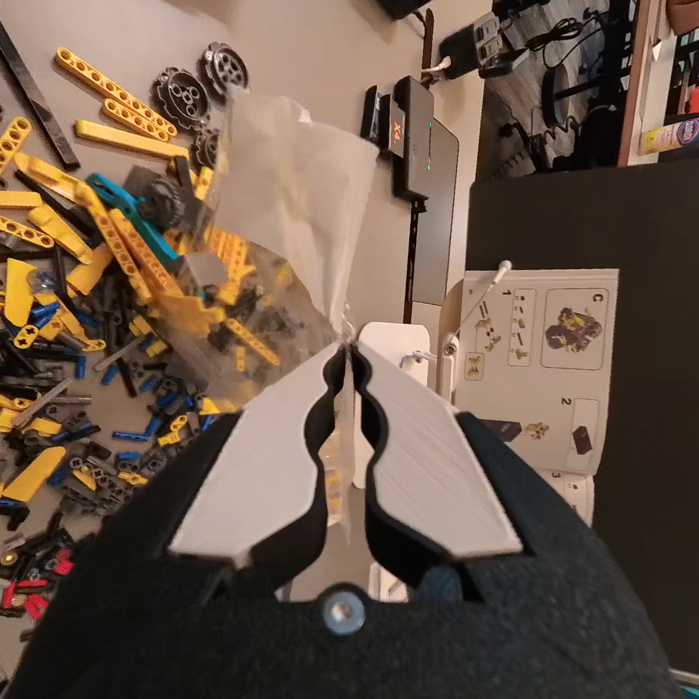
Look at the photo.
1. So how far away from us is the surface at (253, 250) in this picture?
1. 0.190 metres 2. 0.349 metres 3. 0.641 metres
1.
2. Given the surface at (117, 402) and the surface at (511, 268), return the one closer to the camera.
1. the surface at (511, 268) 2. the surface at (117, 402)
2.
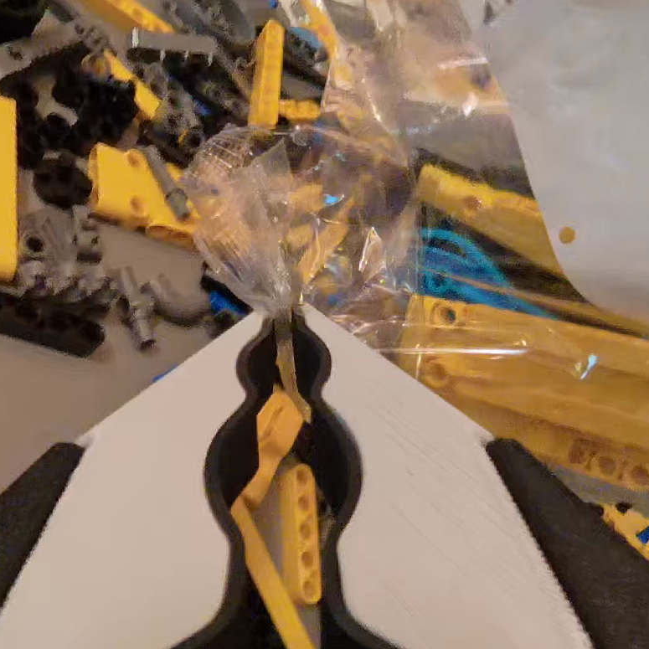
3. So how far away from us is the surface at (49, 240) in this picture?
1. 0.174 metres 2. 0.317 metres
1.
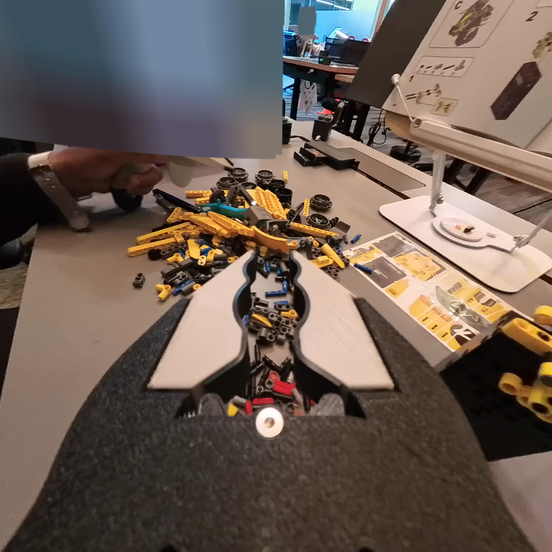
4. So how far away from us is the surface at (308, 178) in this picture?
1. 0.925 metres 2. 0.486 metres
2.
